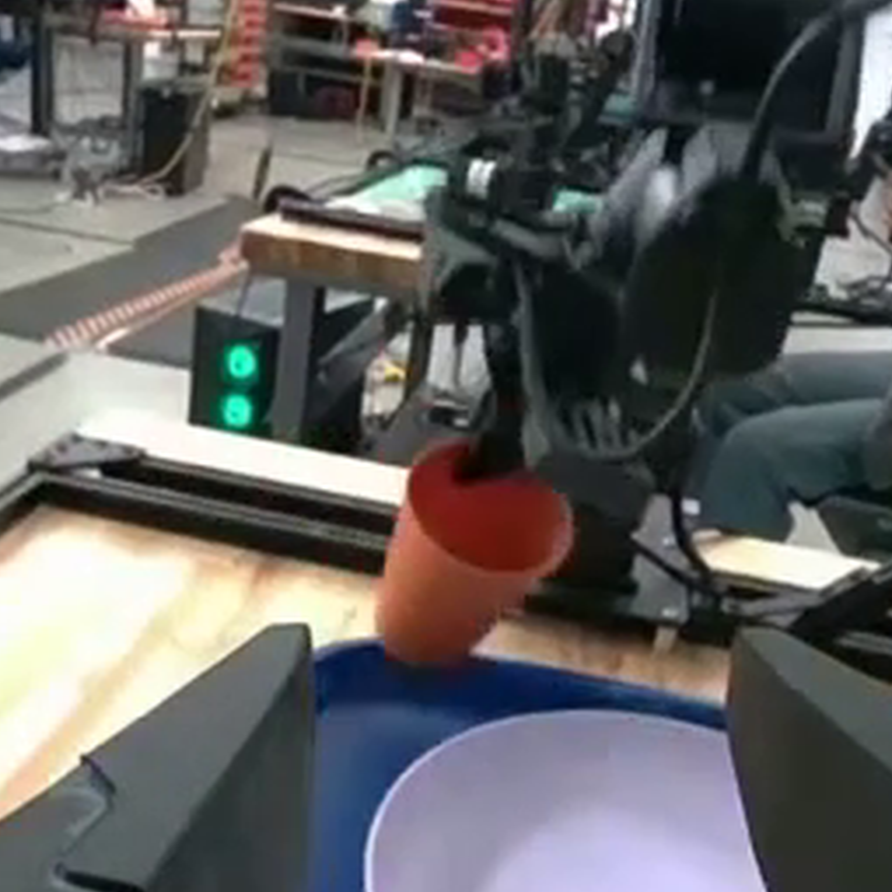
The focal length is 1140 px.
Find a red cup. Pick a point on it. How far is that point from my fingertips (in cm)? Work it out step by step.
Where the fingertips would meet: at (553, 687), depth ≈ 11.0 cm
Red cup: at (484, 533), depth ≈ 51.9 cm
Forward = object depth - fingertip depth = 51.9 - 11.0 = 40.9 cm
Right of the fingertips ≈ 0.7 cm
Down from the fingertips ≈ 0.1 cm
Straight-line distance = √(forward² + right² + down²) = √(40.9² + 0.7² + 0.1²) = 40.9 cm
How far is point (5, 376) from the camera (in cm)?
330.8
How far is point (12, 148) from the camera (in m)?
5.375
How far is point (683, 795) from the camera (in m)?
0.519
